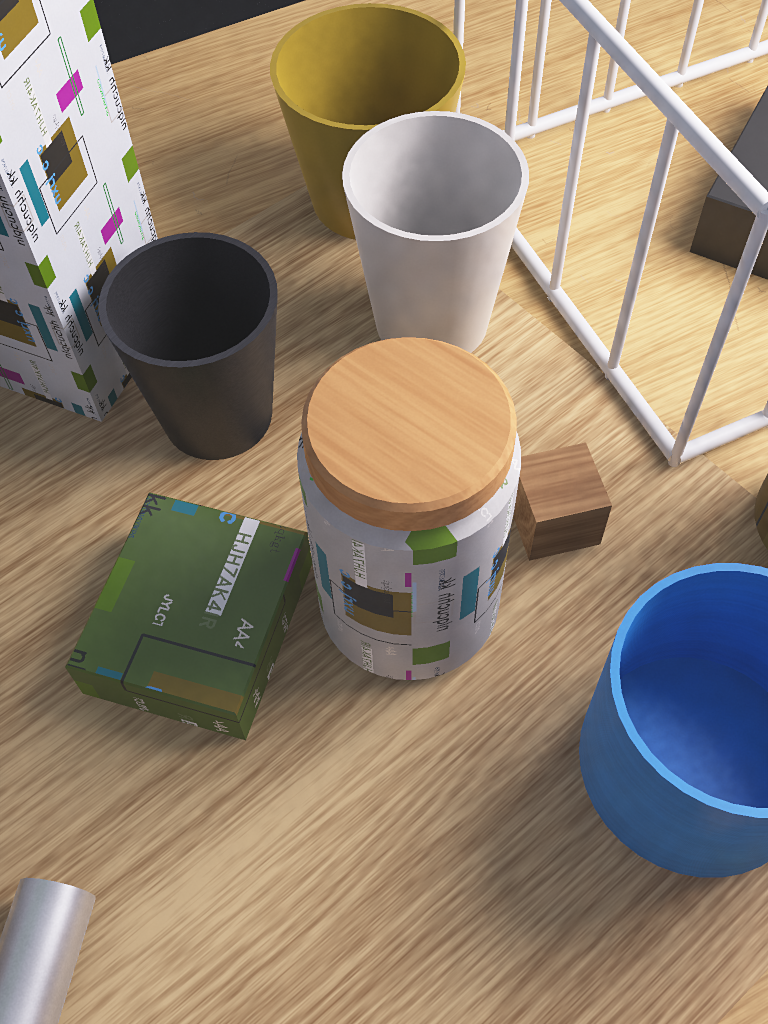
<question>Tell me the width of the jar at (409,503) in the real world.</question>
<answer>6.9 cm.</answer>
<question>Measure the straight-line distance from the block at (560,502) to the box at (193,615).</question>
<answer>15.2 cm.</answer>
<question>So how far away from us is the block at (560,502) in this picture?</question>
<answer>44.2 cm.</answer>
